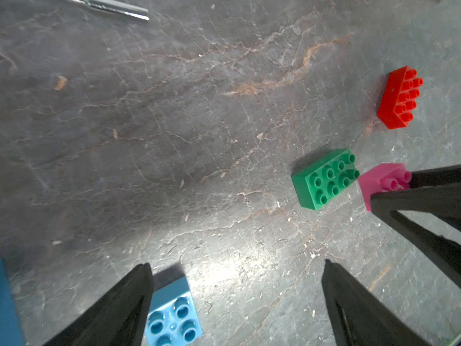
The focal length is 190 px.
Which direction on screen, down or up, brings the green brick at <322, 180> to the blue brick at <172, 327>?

Down.

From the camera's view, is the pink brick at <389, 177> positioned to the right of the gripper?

Yes.

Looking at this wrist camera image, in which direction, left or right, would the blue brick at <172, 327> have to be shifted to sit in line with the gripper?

Right.

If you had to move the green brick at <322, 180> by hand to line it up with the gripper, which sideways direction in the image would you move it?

Left.

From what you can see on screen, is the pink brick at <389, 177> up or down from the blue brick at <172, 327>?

Up.

